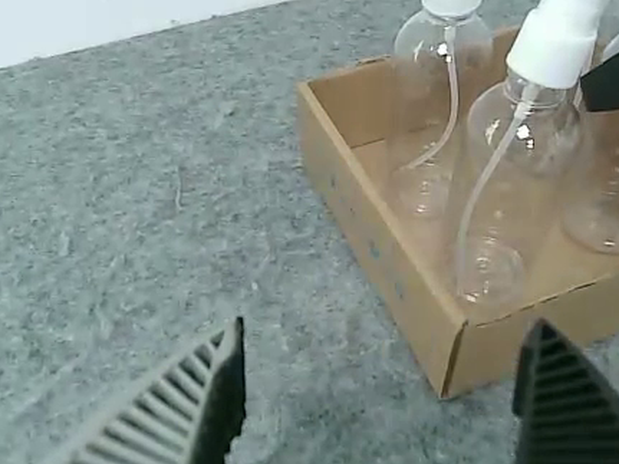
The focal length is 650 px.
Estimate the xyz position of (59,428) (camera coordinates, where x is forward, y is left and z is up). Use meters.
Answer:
(0.279, 0.107, -0.084)

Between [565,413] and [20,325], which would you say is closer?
[565,413]

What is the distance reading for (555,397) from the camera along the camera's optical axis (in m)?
0.101

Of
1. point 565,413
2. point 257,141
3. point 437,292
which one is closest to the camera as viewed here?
point 565,413

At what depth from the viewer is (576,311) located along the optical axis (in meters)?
0.262

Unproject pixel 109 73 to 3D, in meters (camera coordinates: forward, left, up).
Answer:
(0.438, 0.134, 0.106)

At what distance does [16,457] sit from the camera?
272 mm

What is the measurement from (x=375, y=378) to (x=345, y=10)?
29.0cm

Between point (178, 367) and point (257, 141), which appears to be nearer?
point (178, 367)

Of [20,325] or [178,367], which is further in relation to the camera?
[20,325]

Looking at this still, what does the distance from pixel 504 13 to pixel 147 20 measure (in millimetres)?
267

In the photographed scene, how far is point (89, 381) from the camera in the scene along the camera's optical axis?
0.294 meters

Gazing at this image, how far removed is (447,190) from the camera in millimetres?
323

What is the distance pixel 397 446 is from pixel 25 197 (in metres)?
0.248

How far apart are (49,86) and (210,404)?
0.389m

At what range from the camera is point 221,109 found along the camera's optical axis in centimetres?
40.9

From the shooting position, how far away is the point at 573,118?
0.241 metres

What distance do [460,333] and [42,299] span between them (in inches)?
8.18

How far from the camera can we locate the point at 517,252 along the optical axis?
0.971ft

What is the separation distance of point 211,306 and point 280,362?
0.047m

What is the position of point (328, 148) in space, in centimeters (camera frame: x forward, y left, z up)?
(31.6, -0.9, 4.1)

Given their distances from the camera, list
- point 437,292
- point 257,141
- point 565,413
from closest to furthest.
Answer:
1. point 565,413
2. point 437,292
3. point 257,141

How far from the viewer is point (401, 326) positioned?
0.960 ft
